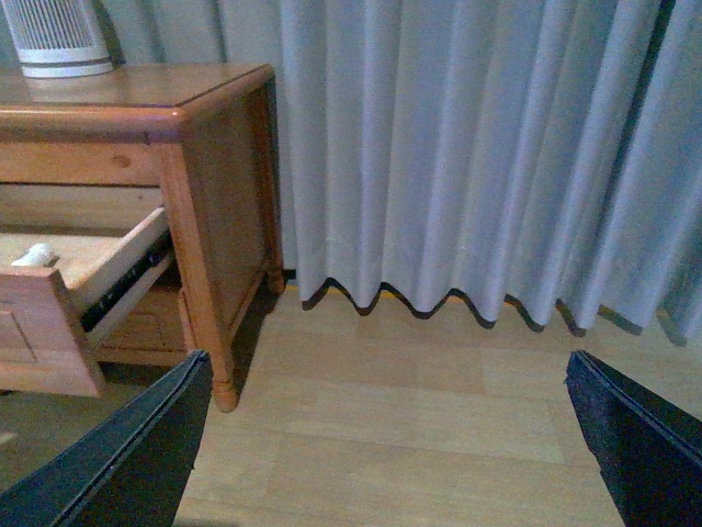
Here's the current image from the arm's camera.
1. Taking depth into account, what's the distance between the point at (501, 186) and the point at (188, 327), in cm? Leave out the unit.
58.3
2. In terms of distance to the camera, which is greater: the point at (339, 216) or the point at (604, 57)?
point at (339, 216)
3. How distant is the point at (570, 381) from the point at (339, 216), in cm? Leave out the unit.
81.0
4. How far off is the point at (604, 57) from the point at (228, 377), in cm? Leave out the unit.
75.2
5. Taking 100 cm as the threshold, is the point at (228, 377) beyond it from the camera? (Y/N)
N.
6. How much distance separates the camera from the point at (188, 327), in cm? Leave out the unit.
61.6
